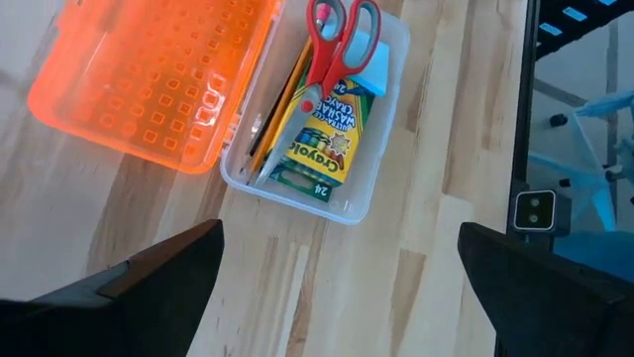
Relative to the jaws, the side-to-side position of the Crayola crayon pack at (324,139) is 6 mm left.
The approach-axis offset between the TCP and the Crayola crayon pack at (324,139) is 186 mm.
